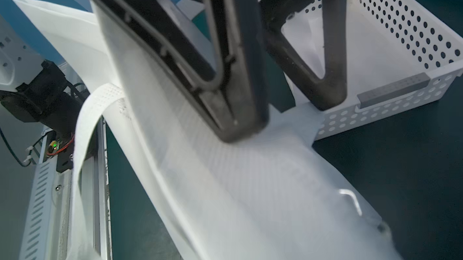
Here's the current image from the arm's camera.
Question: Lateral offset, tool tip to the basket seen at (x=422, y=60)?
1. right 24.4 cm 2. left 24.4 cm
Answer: 1.

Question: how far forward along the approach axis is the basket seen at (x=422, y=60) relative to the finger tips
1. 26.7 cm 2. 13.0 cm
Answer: 1.

